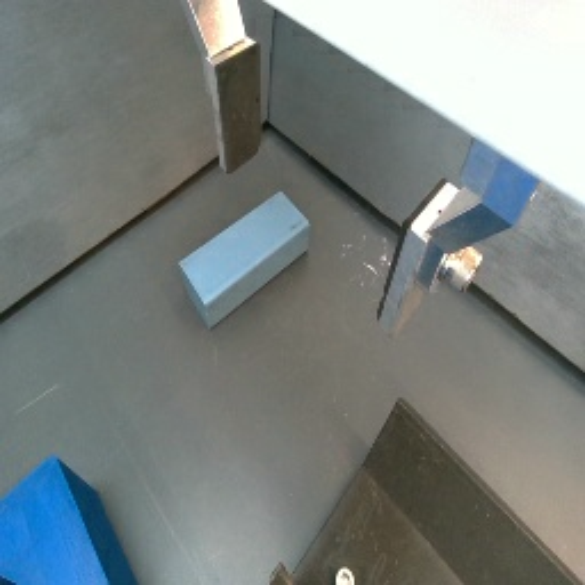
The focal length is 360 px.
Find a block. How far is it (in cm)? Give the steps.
Pixel: (243, 257)
Edge pixels: (193, 296), (301, 212)
Span in the image = √((301 − 193)² + (296 − 212)²) = 137 px
True span ≈ 10.2 cm
Distance = focal length × true span ÷ span in the image = 360 × 10.2 ÷ 137 = 26.8 cm
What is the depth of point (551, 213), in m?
0.259
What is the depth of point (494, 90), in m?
0.063
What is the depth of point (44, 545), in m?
0.161
